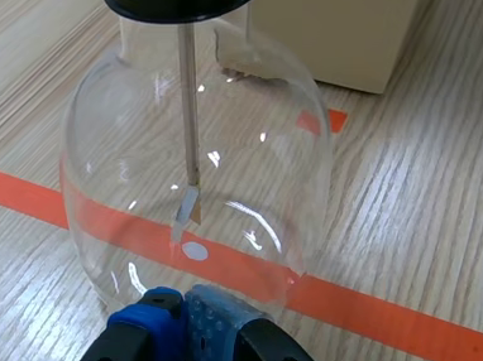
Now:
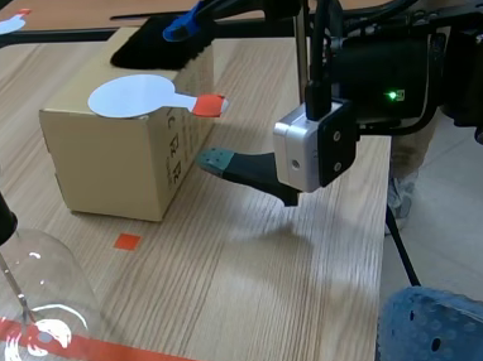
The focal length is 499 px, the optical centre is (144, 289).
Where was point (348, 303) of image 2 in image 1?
out of view
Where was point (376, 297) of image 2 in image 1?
out of view
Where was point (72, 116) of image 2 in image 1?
out of view
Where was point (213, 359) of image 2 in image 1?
out of view
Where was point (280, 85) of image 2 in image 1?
out of view
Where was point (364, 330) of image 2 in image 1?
out of view
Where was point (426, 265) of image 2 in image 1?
out of view
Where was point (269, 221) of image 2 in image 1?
out of view
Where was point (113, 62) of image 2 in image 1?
out of view
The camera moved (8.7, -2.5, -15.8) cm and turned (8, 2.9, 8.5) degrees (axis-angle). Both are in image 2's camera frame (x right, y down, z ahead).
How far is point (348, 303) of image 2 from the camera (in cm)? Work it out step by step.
Match in image 1: out of view, so can't triangulate
Depth by eye ≈ 35.7 cm
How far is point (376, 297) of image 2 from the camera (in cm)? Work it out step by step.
Match in image 1: out of view, so can't triangulate
Depth by eye ≈ 35.6 cm
